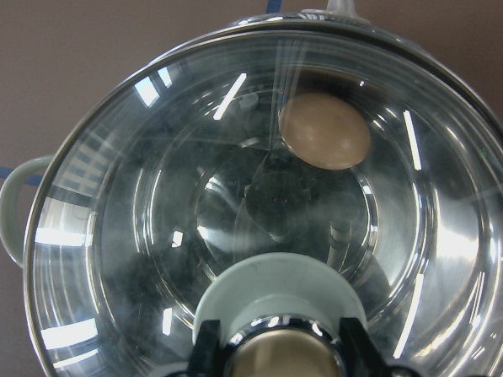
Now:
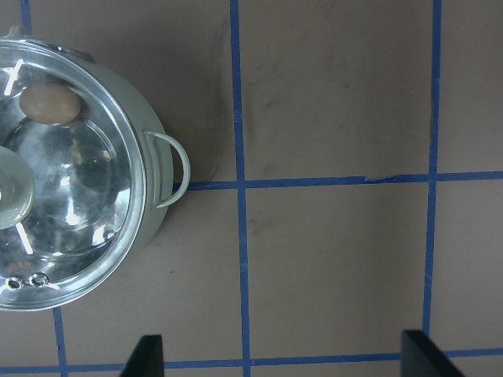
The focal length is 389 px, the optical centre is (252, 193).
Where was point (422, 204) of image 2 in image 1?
out of view
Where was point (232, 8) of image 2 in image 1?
out of view
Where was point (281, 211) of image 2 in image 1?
out of view
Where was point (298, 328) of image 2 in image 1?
out of view
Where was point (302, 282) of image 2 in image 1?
out of view
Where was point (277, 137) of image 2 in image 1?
out of view
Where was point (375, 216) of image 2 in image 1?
out of view
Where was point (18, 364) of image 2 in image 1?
out of view
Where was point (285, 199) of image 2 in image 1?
out of view
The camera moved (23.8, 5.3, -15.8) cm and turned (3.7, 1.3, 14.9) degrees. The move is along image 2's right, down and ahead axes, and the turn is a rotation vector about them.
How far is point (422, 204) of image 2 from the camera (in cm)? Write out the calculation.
Match in image 1: out of view, so can't triangulate
Depth ~ 48.9 cm
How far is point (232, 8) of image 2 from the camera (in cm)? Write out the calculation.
Match in image 1: out of view, so can't triangulate
Depth ~ 45.0 cm
